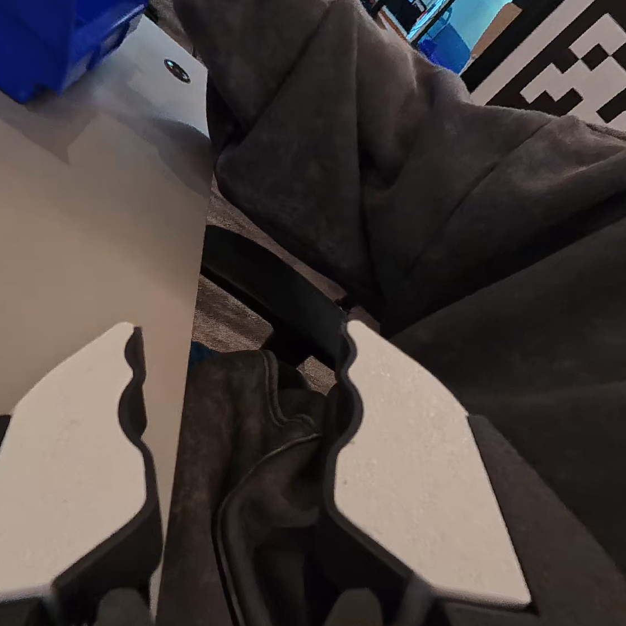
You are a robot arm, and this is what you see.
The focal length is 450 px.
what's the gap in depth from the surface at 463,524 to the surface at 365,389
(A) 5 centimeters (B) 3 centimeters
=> B
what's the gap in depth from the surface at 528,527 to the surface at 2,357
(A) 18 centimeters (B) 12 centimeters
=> B
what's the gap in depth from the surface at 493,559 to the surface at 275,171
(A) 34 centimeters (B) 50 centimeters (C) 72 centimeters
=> A
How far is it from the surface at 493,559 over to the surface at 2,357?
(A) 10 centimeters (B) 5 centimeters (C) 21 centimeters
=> C
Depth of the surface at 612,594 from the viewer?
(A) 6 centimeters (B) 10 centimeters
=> A
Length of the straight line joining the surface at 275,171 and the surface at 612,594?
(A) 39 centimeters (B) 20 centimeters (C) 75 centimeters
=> A
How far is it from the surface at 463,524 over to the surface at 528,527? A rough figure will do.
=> 1 centimeter.
